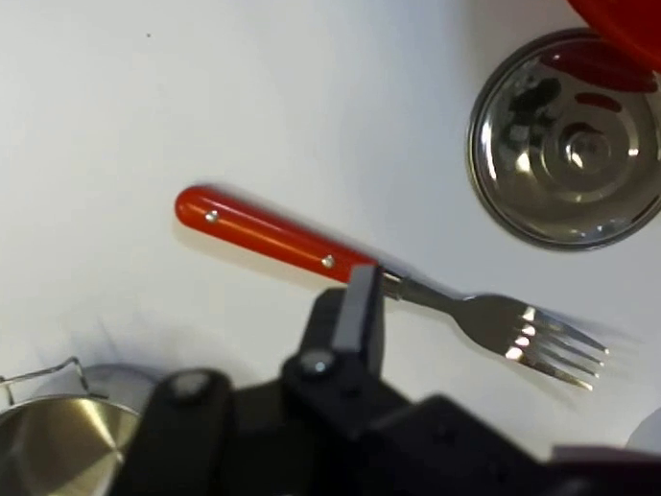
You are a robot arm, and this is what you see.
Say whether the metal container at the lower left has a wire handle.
Yes, it has a wire handle on its side.

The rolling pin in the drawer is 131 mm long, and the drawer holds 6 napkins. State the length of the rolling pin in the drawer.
The rolling pin is 131 mm long.

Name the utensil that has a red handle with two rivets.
A fork.

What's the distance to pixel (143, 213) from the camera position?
316mm.

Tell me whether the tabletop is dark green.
No, the tabletop is white.

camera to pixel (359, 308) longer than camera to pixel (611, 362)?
No.

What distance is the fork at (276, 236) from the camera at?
301mm.

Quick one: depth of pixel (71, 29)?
296mm.

